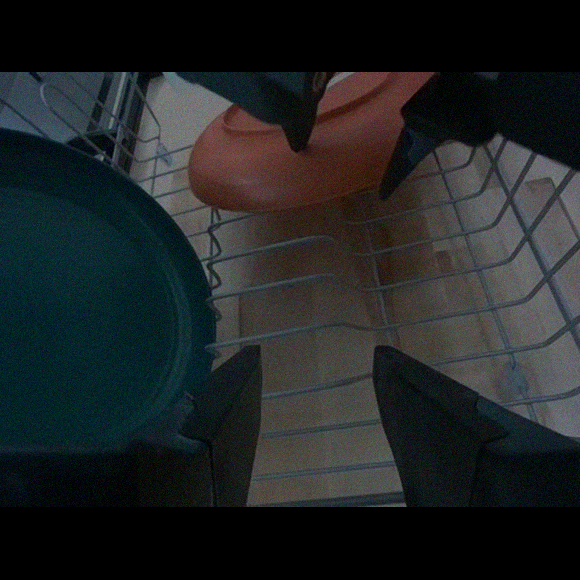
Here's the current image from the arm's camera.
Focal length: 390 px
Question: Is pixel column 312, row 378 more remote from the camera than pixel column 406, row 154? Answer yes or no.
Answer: yes

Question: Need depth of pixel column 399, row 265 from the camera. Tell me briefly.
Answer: It's about 26.1 centimetres away.

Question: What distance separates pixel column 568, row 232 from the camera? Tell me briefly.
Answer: Approximately 24.1 centimetres.

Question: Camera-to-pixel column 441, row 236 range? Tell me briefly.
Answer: Maybe 26.1 centimetres.

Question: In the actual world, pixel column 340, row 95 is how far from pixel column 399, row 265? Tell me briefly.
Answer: Around 11.2 centimetres, point to point.

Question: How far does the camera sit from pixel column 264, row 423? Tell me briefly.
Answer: 24.0 centimetres.

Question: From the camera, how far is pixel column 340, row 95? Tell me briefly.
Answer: It's 23.6 centimetres away.

